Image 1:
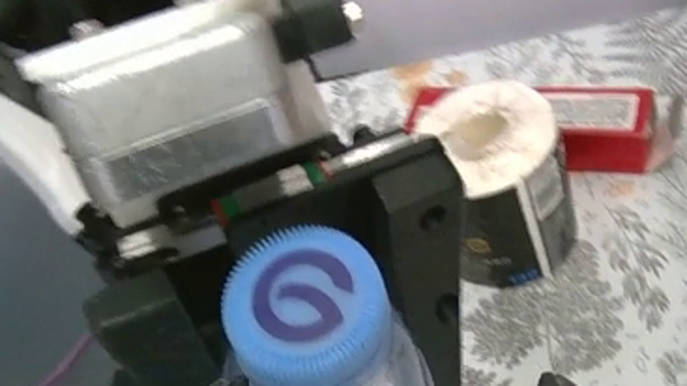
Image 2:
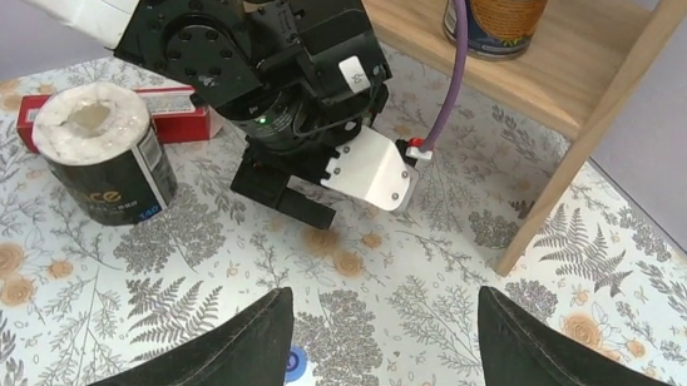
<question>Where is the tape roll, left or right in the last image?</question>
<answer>left</answer>
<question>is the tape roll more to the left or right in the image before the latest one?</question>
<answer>right</answer>
